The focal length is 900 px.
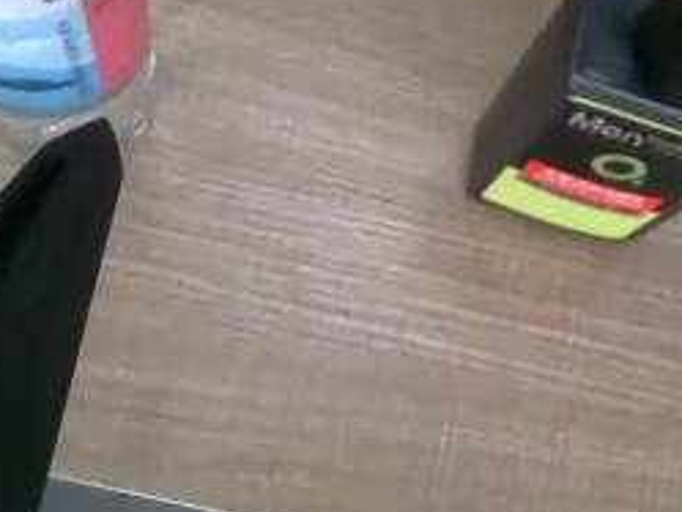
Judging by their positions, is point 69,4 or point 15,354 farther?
point 69,4

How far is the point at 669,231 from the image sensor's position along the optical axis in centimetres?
32.4

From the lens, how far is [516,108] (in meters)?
0.275

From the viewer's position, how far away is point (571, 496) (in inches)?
11.63

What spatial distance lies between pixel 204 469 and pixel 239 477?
1.1 cm

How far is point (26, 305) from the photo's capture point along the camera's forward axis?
3.72 inches

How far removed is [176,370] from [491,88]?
15.2cm

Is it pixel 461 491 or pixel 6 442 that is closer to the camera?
pixel 6 442

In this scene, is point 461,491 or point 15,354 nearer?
point 15,354

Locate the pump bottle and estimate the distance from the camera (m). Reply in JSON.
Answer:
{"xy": [650, 88], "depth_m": 0.222}

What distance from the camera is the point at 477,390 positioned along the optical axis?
300 mm

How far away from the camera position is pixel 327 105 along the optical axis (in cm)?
31.9

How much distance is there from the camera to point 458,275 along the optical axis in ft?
1.015

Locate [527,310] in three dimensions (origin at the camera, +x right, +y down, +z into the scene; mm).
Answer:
(65, 19, 309)

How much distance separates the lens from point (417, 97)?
1.063ft

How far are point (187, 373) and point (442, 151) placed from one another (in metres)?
0.117

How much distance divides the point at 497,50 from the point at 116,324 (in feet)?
0.558

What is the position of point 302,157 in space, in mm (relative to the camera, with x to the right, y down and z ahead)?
(-13, -35, 312)
